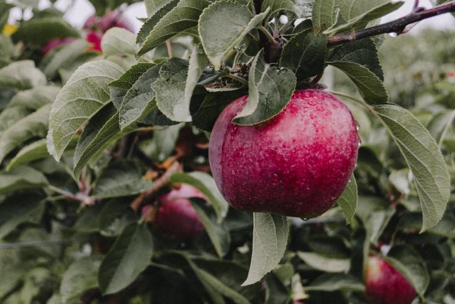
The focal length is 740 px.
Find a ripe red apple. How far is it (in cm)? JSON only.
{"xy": [286, 156], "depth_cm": 37.8}
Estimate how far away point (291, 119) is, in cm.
38.3
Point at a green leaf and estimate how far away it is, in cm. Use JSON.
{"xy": [419, 160], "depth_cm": 40.2}
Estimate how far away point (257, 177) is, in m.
0.381
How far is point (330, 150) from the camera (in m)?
0.383
